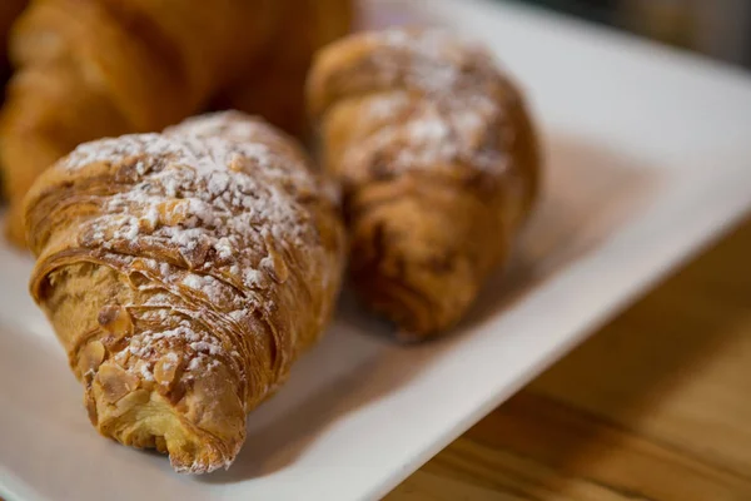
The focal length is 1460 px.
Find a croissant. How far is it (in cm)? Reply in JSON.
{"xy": [185, 278], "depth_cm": 31.6}
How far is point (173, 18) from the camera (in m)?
0.426
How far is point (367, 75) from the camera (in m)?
0.413
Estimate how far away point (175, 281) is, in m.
0.315
